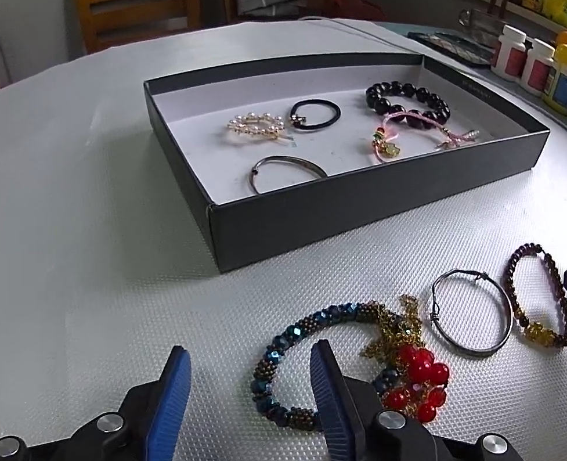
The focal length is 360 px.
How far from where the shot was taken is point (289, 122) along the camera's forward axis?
0.272m

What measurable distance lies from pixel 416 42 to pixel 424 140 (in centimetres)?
41.9

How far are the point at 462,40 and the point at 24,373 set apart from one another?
86.5cm

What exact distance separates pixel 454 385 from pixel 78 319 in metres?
0.171

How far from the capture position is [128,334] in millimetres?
139

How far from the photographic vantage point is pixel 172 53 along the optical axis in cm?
43.6

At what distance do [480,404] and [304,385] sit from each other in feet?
0.256

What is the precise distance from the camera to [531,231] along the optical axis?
0.205 meters

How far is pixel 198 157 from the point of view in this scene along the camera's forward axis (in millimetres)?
233

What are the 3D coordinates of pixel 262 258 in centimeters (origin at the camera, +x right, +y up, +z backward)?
(-1.0, -1.4, -17.2)

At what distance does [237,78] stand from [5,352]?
25.5 cm

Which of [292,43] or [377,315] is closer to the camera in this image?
[377,315]

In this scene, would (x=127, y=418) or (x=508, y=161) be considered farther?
(x=508, y=161)

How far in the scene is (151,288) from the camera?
0.157m

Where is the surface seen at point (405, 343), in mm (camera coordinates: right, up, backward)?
(48, -42, -128)

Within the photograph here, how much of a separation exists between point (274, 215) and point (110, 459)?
0.115m

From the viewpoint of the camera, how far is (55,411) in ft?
0.359

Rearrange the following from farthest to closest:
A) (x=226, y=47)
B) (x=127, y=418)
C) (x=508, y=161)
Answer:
(x=226, y=47)
(x=508, y=161)
(x=127, y=418)

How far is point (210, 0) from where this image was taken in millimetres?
1036

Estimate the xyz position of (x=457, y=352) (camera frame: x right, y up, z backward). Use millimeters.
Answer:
(79, -52, -141)

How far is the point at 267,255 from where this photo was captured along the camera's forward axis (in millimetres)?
172

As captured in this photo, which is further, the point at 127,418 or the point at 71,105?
the point at 71,105

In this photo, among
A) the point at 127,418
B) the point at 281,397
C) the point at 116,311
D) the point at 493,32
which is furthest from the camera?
the point at 493,32
